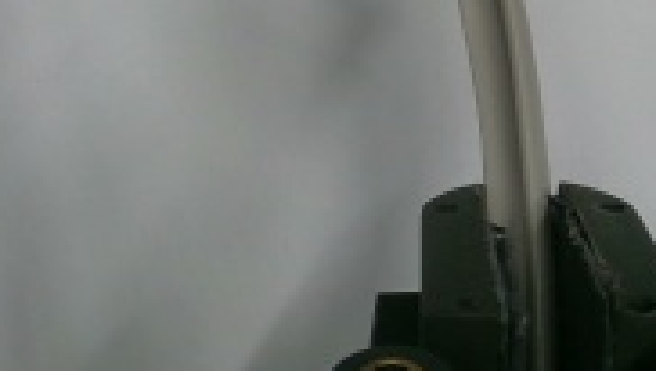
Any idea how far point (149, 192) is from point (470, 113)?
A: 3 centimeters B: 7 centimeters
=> B
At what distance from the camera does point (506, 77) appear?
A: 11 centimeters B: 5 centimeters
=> A
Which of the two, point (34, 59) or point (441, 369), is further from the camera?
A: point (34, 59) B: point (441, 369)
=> A
